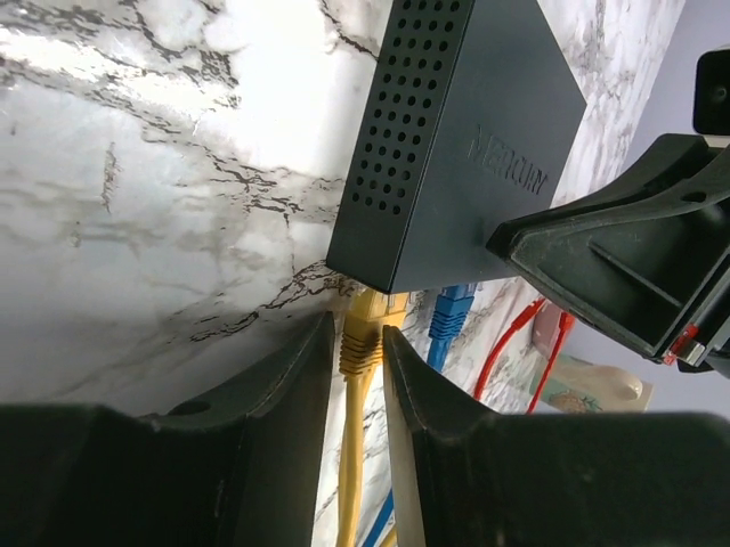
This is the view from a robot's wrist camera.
- whats the distance to the yellow plug at pixel x=362, y=350 from the gripper fingers
- Approximately 0.3 in.
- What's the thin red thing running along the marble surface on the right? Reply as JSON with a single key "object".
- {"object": "cable"}
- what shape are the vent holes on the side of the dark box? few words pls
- Small and round
- how far till the fingertips are even with the switch at pixel x=479, y=147
- Around 1.8 in to go.
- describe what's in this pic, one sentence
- Black gripper fingers are around a yellow network plug at the edge of a dark box marked MERCURY, with a blue plug next to it and another black gripper at the right, all over a white marble-patterned surface.
